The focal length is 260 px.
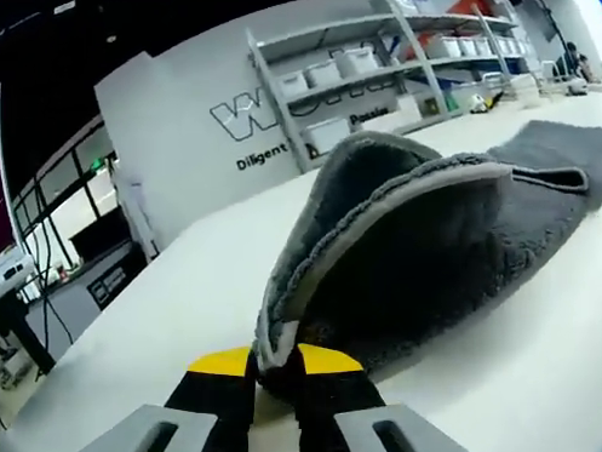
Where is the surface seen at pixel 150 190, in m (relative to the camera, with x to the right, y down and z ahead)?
(-1.533, -0.376, 2.314)

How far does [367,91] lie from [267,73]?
1282mm

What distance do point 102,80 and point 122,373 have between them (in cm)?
320.1

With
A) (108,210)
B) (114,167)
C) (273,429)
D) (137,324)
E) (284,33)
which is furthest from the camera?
(108,210)

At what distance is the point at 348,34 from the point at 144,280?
281.7cm

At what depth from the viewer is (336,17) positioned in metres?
2.286

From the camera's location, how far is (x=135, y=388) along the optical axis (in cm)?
13.8

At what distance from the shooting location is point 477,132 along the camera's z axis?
501 mm

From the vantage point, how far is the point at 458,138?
508 mm

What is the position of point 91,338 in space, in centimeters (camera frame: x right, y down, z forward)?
(-29.6, 16.2, 25.1)

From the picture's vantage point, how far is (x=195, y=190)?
246.2cm

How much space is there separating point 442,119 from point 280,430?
2659 mm

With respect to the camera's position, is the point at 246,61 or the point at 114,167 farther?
the point at 246,61

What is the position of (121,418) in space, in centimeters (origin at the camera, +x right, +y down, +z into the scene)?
(-11.8, 13.3, 10.5)

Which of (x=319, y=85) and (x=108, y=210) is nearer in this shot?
(x=319, y=85)

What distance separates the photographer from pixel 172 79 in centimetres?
217.1

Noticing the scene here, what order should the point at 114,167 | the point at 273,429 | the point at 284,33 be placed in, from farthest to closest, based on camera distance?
the point at 284,33
the point at 114,167
the point at 273,429

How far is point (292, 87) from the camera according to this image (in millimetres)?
1991

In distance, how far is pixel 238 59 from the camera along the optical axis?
227.2cm

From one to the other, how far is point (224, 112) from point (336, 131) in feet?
3.753

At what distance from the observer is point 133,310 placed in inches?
11.77

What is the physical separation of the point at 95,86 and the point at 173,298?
3137 millimetres

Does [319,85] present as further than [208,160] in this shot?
No
